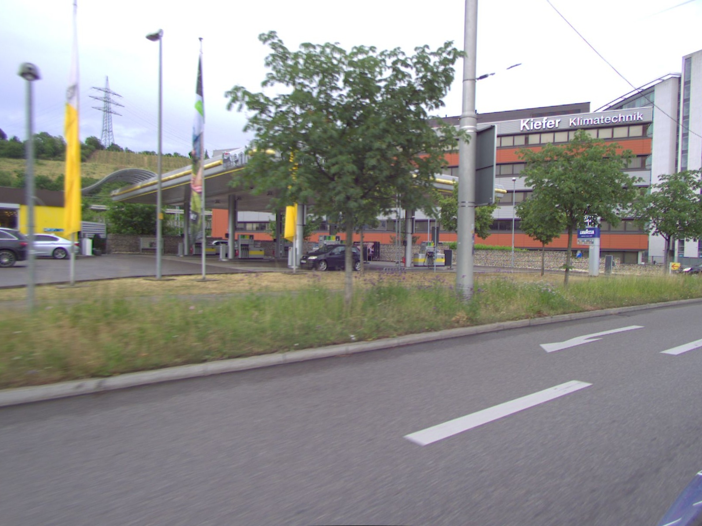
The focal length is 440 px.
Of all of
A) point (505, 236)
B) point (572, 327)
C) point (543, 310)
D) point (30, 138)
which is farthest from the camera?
point (505, 236)

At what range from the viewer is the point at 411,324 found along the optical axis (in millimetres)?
8624

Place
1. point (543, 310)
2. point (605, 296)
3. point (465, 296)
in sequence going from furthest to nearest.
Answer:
1. point (605, 296)
2. point (543, 310)
3. point (465, 296)

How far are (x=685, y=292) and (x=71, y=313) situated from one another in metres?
21.5

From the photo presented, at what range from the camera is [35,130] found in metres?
6.89

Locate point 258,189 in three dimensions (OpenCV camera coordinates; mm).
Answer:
(-1789, -1378, 8489)

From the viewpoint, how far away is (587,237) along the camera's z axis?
30.2 metres

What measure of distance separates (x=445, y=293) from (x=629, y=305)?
22.5 ft

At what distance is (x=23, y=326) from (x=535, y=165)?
14629 millimetres

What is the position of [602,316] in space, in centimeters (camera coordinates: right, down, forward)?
(713, 146, 1218)

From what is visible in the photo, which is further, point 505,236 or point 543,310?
point 505,236

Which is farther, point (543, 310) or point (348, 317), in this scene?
point (543, 310)

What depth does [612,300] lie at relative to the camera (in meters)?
14.1

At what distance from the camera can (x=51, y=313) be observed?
6101 millimetres

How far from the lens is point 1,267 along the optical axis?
18488 millimetres

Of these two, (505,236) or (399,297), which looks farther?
(505,236)

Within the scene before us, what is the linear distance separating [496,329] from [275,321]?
5.01 metres

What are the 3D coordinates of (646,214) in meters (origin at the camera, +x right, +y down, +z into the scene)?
(14.11, -2.24, 20.42)

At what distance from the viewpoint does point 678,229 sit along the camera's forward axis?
19.1 m

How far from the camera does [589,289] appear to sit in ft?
50.0

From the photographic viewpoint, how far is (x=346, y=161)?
7590mm

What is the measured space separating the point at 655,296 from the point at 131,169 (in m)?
33.4

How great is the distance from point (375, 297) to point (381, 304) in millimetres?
949
